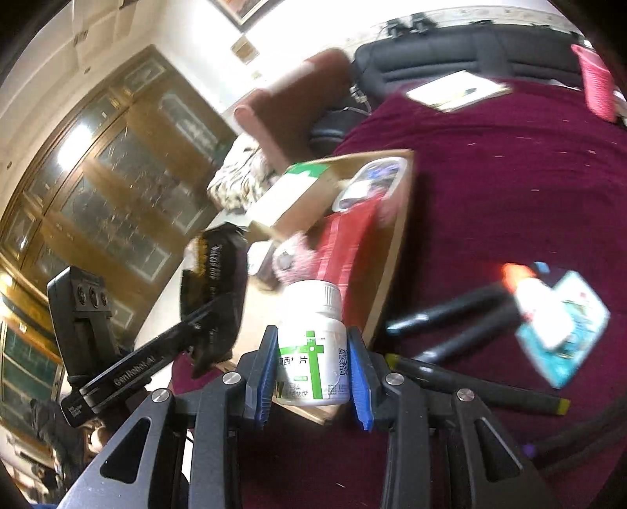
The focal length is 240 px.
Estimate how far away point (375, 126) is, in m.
0.401
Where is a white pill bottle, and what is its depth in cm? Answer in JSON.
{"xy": [312, 372], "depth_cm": 9.3}
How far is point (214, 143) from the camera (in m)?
2.736
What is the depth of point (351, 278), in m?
0.181
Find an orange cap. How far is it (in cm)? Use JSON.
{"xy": [514, 273], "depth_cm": 12.6}
